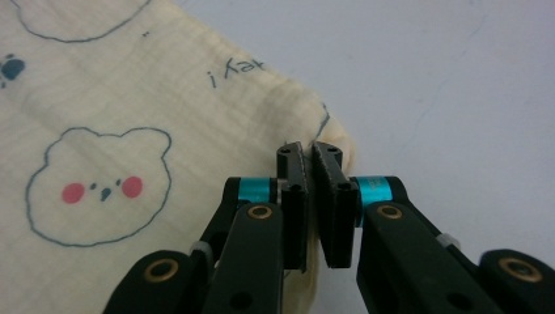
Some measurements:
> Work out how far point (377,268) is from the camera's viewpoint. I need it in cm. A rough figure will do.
around 7 centimetres
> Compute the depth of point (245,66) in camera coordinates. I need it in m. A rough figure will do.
around 0.13 metres
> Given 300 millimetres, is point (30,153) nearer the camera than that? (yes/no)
yes
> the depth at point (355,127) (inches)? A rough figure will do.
around 5 inches
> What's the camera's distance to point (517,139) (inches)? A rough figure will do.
around 5 inches
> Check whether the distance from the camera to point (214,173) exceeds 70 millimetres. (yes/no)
yes
